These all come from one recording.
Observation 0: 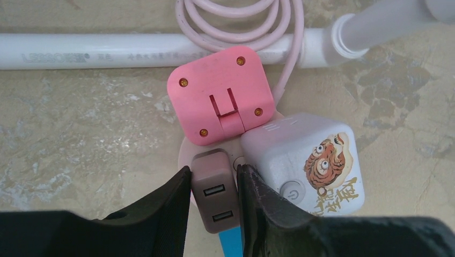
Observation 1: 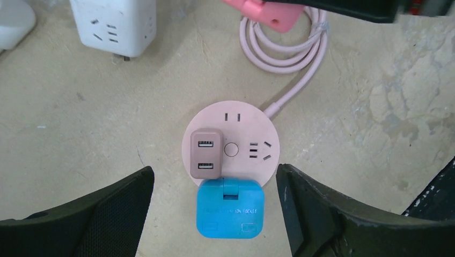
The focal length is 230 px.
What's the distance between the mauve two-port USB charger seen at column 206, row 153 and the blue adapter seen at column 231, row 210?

About 2.6 in

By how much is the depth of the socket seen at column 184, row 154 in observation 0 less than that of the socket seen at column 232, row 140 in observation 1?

1.9 in

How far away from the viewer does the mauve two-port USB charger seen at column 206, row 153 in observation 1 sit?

About 7.4 in

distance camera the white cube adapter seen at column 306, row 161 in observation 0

About 4.9 in

